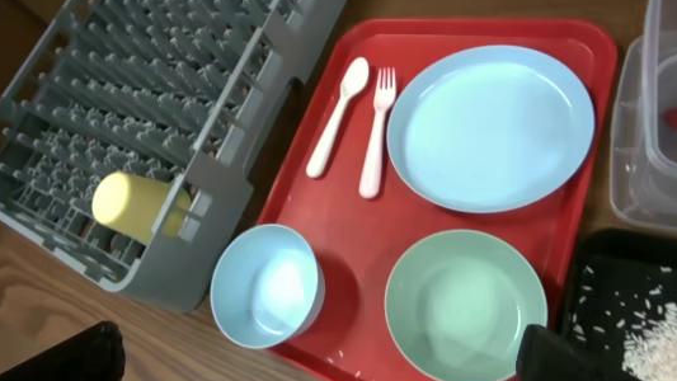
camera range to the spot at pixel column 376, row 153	44cm.
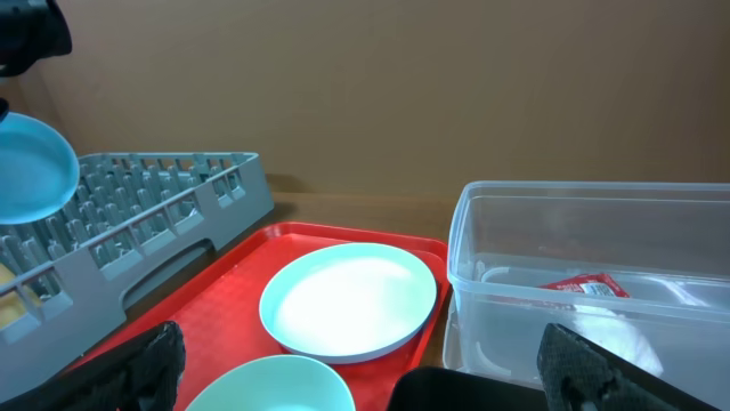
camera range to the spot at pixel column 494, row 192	39cm.
